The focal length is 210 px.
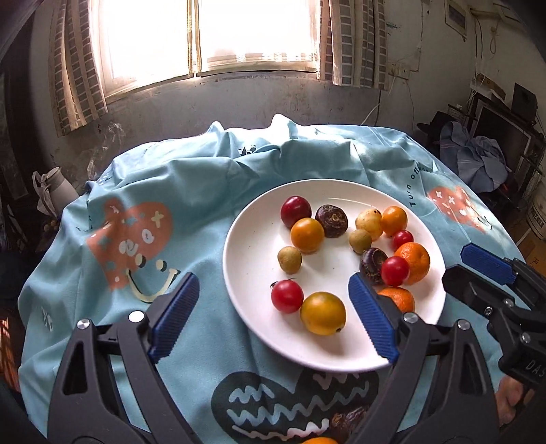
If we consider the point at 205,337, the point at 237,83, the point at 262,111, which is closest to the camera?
the point at 205,337

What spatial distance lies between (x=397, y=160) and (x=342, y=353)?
0.347m

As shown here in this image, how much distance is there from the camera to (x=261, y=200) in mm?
270

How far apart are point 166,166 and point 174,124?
75.9 centimetres

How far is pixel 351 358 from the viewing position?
0.461 feet

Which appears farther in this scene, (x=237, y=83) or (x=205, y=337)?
(x=237, y=83)

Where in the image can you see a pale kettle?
(51, 191)

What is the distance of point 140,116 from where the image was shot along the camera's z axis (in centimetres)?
77.8

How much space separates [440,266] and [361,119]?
103.6 centimetres

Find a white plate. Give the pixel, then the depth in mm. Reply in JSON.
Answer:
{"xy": [259, 328], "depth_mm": 151}

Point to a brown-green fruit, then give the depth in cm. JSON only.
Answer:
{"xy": [360, 241], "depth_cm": 22.4}

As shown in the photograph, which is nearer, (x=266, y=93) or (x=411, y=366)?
(x=411, y=366)

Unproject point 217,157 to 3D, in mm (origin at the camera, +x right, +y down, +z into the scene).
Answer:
(-86, -91, 308)

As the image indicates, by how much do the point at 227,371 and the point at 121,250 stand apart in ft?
0.615

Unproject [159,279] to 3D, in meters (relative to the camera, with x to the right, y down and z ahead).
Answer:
(-0.134, 0.074, 0.213)

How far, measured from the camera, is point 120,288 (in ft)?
0.632

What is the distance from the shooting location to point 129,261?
0.204 m

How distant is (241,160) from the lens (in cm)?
31.3

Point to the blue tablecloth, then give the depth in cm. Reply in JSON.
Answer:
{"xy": [143, 191], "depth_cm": 23.8}

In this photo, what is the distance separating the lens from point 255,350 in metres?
0.161

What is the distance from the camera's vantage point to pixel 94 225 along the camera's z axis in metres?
0.228
